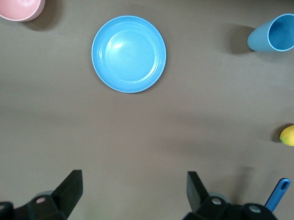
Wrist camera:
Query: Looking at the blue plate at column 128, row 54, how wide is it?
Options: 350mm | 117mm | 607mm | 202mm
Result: 202mm
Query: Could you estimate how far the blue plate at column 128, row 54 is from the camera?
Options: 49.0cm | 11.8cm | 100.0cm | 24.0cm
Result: 49.0cm
